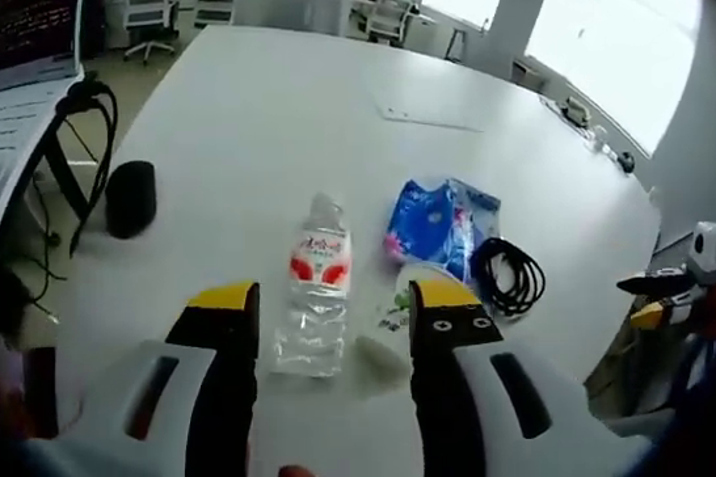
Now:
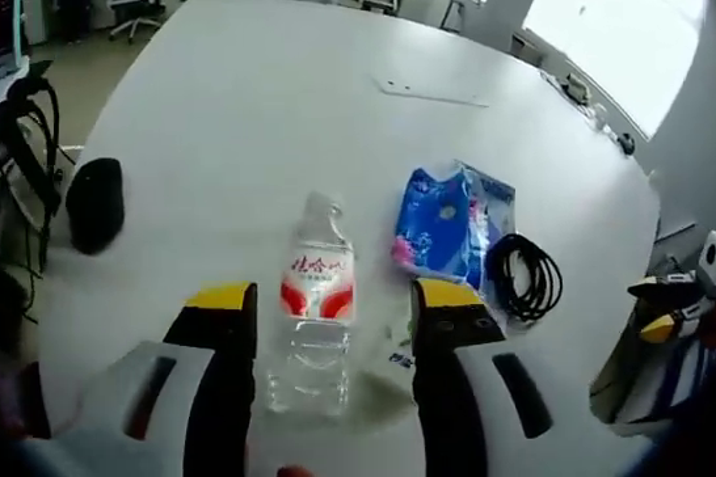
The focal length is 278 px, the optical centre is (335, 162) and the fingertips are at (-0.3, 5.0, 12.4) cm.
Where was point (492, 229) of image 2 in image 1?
[477, 234]
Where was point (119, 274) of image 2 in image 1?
[149, 255]
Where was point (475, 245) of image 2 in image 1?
[459, 245]
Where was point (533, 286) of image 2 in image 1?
[517, 285]
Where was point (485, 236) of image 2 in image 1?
[471, 240]
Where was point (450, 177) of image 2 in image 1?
[438, 188]
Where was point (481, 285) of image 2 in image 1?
[465, 279]
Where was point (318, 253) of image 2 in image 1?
[321, 234]
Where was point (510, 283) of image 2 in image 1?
[493, 281]
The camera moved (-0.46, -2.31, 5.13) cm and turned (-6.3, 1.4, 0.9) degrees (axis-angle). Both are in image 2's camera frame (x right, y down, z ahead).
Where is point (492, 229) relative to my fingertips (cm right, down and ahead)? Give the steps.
Match in image 1: (477, 234)
Lens distortion: large, but it mostly cancels out here
Without the rotation = (477, 234) rotated by (6.3, -1.4, -0.9) degrees = (466, 199)
Disparity in y = 199 - 229 = -30 px
Pixels from centre = 199 - 162 = 37 px
Depth = (focal length · move down - pixels from centre · move ahead) / disparity = (278 · (-2.31) - 37 · 5.13) / (-30) = (-642.18 - 189.81) / (-30) = -831.99 / (-30) = 27.7 cm
Right of the camera ≈ 18.2 cm
Down from the camera ≈ 7.8 cm
Offset = (right, down, depth) - fingertips = (18.2, 7.8, 27.7) - (-0.3, 5.0, 12.4) = (18.5, 2.8, 15.3) cm
Between the fingers? no
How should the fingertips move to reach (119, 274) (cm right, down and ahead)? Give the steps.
Match in image 1: (149, 255)
Lens distortion: too large to triangulate
Depth ≈ 16.2 cm
Right of the camera ≈ -17.6 cm
Down from the camera ≈ 9.2 cm
Offset = (right, down, depth) - fingertips = (-17.6, 9.2, 16.2) - (-0.3, 5.0, 12.4) = (-17.3, 4.2, 3.8) cm
Between the fingers? no
